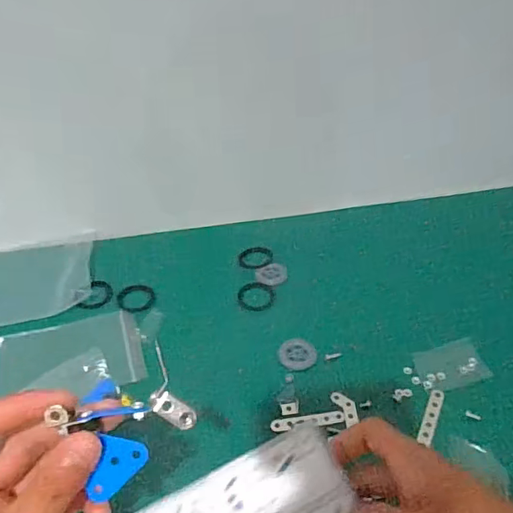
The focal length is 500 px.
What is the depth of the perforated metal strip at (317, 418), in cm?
40.1
